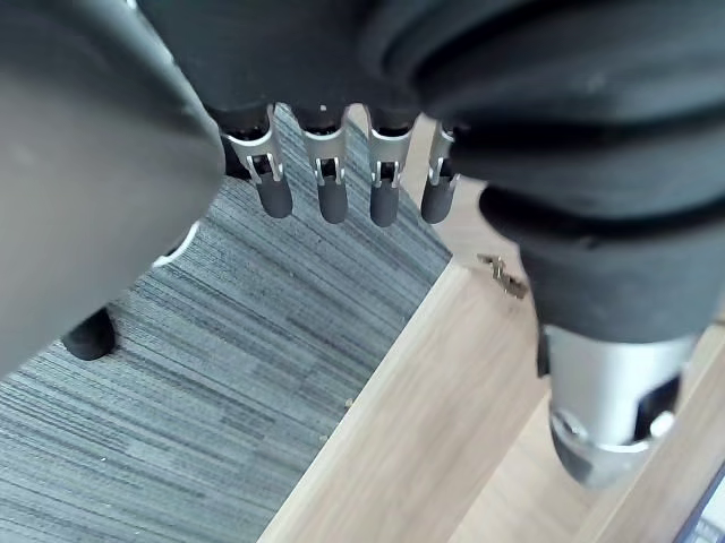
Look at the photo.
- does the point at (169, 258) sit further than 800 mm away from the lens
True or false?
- false
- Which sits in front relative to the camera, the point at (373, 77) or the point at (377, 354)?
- the point at (373, 77)
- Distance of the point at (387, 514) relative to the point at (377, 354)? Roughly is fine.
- 316 mm
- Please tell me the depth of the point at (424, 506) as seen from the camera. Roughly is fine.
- 711 mm
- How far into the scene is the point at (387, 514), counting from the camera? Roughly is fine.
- 688 mm
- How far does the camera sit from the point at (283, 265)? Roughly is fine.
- 616 mm
